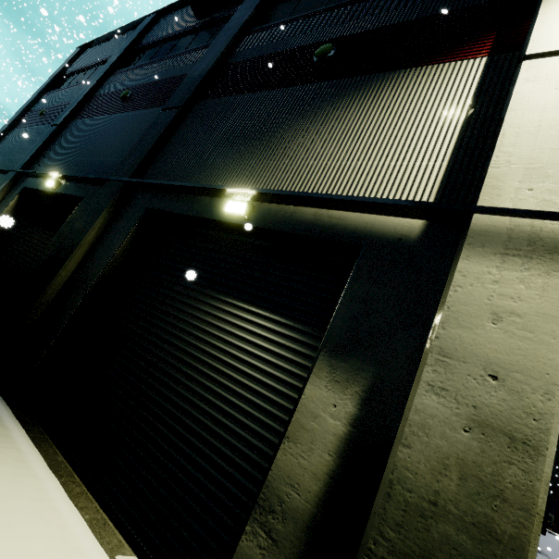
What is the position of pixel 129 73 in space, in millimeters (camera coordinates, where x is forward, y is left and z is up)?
(12074, 6105, 8337)

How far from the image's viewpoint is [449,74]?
15.2 feet

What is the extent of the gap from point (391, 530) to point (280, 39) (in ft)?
32.1

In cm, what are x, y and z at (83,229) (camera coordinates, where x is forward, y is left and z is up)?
(677, 450, 113)

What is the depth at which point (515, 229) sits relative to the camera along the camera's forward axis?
9.68 feet

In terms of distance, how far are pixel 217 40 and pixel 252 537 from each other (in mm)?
11590

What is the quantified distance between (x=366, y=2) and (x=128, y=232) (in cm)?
738

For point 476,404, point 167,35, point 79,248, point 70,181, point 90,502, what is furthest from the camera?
point 167,35

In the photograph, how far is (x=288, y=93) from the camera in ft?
20.7

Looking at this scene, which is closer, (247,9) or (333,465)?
(333,465)

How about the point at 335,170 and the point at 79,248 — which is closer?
the point at 335,170

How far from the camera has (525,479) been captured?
6.93ft

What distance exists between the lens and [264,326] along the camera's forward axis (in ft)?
13.9

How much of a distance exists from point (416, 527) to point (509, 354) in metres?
1.57

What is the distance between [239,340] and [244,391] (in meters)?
0.74

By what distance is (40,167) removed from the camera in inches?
437

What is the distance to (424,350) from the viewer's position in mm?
2813

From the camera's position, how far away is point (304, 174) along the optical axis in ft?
16.1

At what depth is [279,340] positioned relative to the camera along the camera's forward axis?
4.05 metres

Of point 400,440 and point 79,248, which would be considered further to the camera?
point 79,248

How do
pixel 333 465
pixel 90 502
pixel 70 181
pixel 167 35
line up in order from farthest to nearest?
1. pixel 167 35
2. pixel 70 181
3. pixel 90 502
4. pixel 333 465

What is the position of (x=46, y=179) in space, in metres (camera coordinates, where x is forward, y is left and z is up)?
(10.19, 8.03, 3.45)

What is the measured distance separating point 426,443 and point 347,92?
5.67 metres
